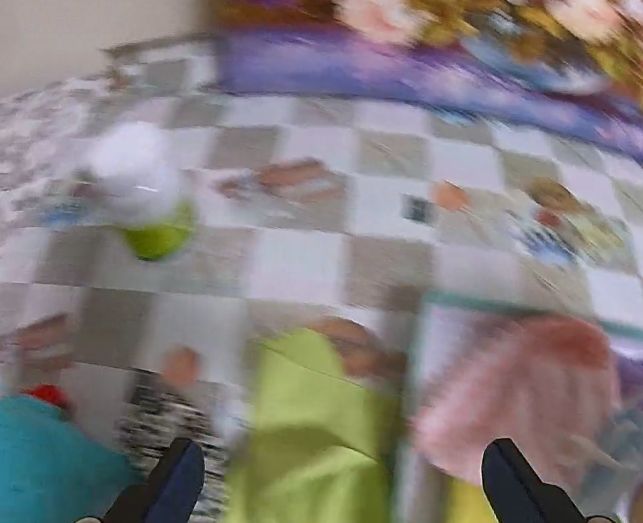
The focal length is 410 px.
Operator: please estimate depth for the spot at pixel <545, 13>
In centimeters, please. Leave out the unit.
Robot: 31
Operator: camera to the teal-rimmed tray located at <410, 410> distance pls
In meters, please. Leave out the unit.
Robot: 0.23
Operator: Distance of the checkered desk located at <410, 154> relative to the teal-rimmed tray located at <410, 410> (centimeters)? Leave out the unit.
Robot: 23
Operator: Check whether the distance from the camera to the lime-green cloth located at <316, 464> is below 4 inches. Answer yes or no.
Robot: no
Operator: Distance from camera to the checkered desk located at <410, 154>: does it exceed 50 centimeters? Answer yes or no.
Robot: no
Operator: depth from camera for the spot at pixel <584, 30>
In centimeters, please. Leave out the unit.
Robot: 31
